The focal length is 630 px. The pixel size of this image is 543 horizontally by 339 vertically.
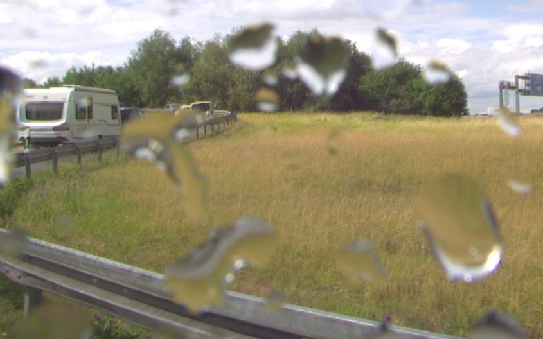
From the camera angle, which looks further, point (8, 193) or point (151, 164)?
point (151, 164)

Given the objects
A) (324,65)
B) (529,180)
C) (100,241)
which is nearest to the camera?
(100,241)

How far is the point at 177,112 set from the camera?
2538 inches

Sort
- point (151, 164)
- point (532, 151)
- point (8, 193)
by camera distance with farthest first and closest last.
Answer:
1. point (532, 151)
2. point (151, 164)
3. point (8, 193)

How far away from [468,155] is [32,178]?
593 inches

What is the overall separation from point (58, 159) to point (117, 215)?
7.40 m

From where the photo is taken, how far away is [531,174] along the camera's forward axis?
1955 centimetres

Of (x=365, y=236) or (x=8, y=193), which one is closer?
(x=365, y=236)

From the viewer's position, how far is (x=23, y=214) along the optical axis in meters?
10.9

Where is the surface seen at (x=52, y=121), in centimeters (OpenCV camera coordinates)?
(-866, -188, 2602)

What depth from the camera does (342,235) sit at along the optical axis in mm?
9149

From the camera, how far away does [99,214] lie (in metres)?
10.8

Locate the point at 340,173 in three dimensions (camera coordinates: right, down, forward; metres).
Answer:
(2.11, 0.10, 19.00)

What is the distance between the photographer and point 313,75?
7761cm

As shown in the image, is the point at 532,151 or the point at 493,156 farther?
the point at 532,151

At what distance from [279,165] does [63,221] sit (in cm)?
1058

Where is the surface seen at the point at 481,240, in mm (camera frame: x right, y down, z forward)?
(3018, 979, 8885)

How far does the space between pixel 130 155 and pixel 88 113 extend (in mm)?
6518

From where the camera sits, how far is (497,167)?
20.5 meters

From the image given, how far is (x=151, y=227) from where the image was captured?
30.4 ft

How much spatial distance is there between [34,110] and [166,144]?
582 centimetres

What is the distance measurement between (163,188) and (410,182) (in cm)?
756

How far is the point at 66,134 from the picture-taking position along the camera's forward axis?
25.9 m
